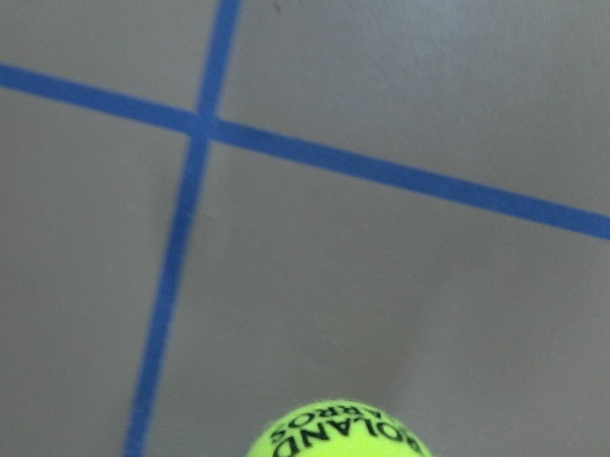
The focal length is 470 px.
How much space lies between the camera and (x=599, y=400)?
21.3 cm

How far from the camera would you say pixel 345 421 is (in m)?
0.147

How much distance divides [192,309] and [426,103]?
140 mm

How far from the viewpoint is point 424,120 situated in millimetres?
206

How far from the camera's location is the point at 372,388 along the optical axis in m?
0.215

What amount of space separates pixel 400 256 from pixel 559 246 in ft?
0.228

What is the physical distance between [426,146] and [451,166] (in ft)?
0.047

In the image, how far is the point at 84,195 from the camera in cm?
21.5

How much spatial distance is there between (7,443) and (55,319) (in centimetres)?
6.6

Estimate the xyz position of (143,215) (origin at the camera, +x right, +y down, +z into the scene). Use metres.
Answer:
(-0.074, -0.006, 0.214)

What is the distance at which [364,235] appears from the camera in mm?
211

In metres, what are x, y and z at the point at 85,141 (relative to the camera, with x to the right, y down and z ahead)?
(-0.100, -0.040, 0.213)

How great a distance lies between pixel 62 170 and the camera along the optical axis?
0.703 ft

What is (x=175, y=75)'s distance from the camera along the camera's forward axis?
209 mm

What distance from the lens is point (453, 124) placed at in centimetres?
20.6

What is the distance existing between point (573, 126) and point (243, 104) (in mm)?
144

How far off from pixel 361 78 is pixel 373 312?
10.4 centimetres

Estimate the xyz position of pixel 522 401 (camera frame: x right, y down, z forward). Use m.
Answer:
(0.099, 0.078, 0.214)
